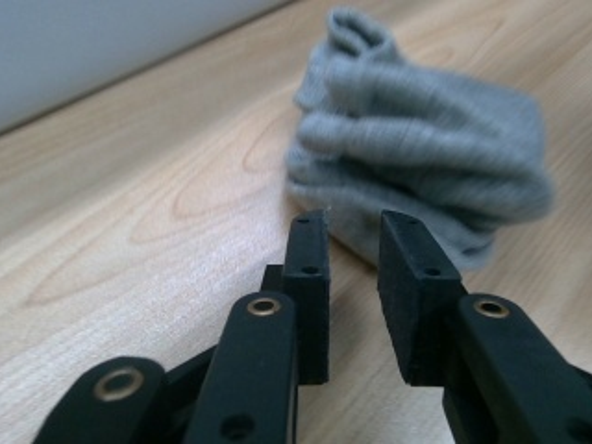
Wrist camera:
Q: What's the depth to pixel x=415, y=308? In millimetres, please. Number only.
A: 69
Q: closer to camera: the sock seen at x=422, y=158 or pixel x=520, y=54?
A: sock seen at x=422, y=158
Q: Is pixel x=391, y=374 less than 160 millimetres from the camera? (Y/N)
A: Y
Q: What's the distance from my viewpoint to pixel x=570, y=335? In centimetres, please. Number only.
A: 11.7
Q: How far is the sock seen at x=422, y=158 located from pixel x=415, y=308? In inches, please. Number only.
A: 1.6
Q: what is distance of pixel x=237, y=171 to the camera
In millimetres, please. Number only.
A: 144
